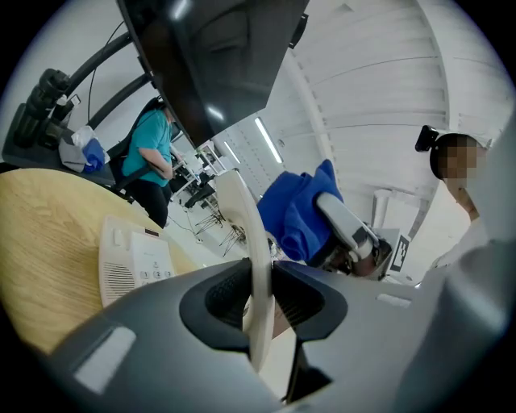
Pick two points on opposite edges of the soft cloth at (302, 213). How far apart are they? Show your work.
Real size ≈ 10.9 cm
Edge pixels: (290, 172), (315, 253)
Apparent size = √((315 − 290)² + (253 − 172)²) = 85 px
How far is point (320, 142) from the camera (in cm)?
184.0
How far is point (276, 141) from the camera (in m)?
3.04
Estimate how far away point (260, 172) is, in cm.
481.0
